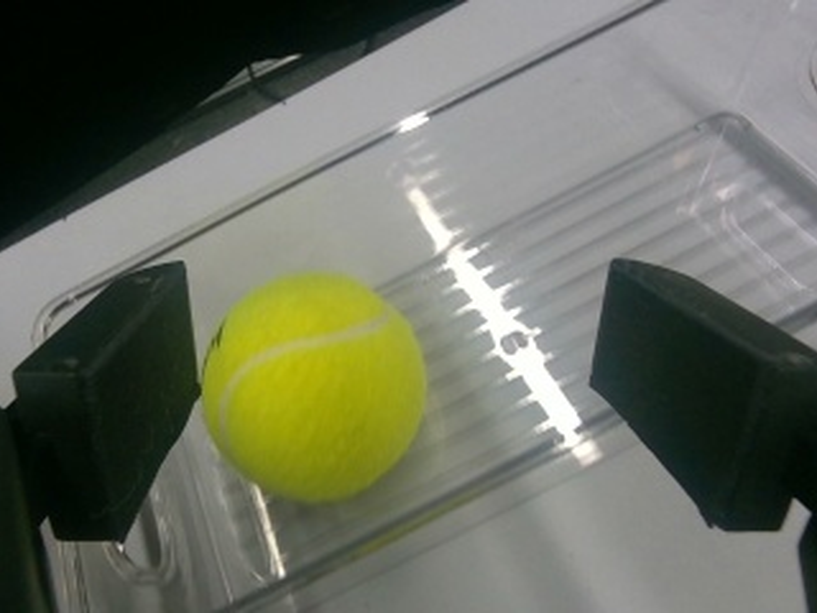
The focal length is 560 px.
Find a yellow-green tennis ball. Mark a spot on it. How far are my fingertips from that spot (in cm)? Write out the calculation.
Where the fingertips would meet: pixel (399, 348), depth ≈ 11.2 cm
Yellow-green tennis ball: pixel (315, 366), depth ≈ 14.1 cm
Forward = object depth − fingertip depth = 14.1 − 11.2 = 2.9 cm
Right of the fingertips ≈ -1.9 cm
Down from the fingertips ≈ 0.7 cm
Total distance = √(forward² + right² + down²) = √(2.9² + (-1.9)² + 0.7²) = 3.5 cm
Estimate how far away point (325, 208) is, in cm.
25.1
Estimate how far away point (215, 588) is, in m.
0.185
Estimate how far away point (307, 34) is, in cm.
113.9
